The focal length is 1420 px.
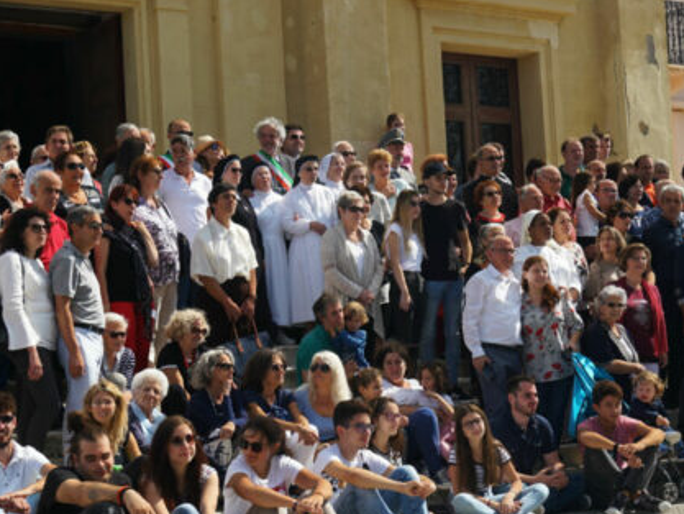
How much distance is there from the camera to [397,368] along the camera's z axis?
32.3 ft

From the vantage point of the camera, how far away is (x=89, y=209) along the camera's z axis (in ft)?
28.9

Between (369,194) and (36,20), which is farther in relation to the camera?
(36,20)

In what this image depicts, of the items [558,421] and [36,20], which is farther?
[36,20]

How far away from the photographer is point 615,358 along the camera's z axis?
11.1m

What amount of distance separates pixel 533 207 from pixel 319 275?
2.04 m

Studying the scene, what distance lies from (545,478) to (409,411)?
1130 mm

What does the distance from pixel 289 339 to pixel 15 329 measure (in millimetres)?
3613

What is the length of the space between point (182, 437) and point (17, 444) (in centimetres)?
127

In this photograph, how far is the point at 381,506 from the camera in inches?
313

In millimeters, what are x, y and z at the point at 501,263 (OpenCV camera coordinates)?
(1207, 52, 10835)

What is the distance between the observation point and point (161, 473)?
737 centimetres

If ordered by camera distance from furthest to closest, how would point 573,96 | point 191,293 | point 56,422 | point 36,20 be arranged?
point 573,96
point 36,20
point 191,293
point 56,422

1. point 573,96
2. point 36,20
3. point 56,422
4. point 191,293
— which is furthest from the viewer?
point 573,96

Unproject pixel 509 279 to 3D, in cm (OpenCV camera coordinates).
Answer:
(127, 18, 1081)

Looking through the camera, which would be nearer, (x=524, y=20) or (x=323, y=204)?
(x=323, y=204)

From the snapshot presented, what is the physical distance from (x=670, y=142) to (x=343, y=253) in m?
8.13

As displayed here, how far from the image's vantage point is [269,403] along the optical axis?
8.76 m

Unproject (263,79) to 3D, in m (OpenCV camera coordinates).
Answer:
(-0.83, -1.85, 14.99)

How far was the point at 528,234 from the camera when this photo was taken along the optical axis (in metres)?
11.4

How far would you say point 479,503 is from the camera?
9157mm

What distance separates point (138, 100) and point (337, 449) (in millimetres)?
6954

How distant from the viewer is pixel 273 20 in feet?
49.7
